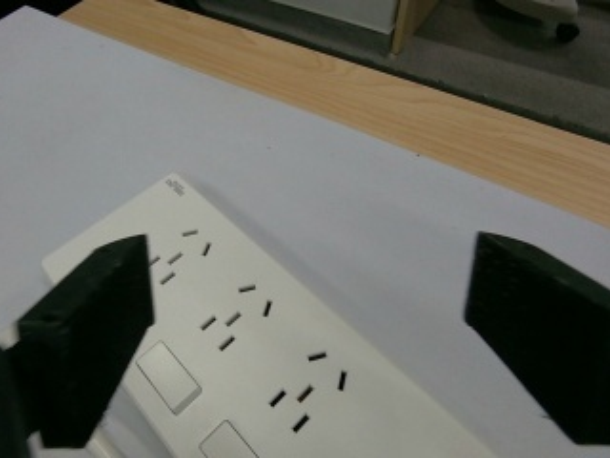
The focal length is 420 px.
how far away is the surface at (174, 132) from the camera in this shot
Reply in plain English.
Estimated at 28.5 centimeters.
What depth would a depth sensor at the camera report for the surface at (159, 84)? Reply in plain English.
Somewhere near 31.6 centimeters.
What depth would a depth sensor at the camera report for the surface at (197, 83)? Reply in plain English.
Roughly 31.6 centimeters from the viewpoint.
